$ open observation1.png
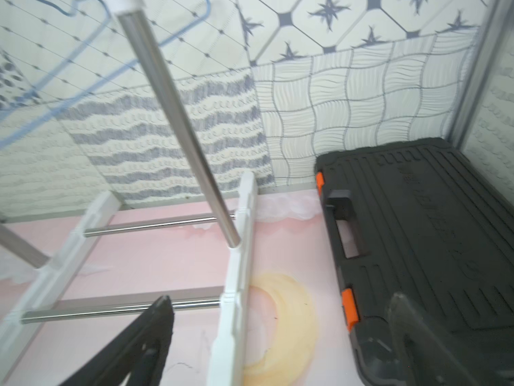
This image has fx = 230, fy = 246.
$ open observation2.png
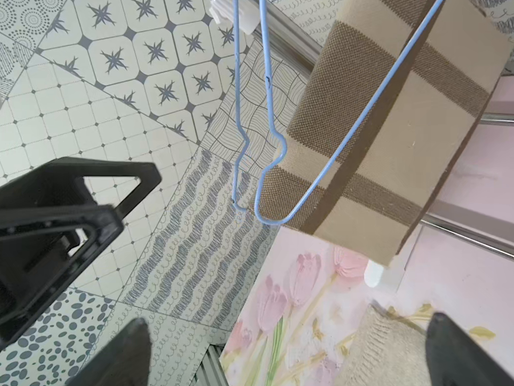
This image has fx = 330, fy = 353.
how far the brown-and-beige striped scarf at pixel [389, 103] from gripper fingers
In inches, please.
It's 11.6 inches.
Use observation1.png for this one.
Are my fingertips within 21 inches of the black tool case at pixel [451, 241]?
Yes
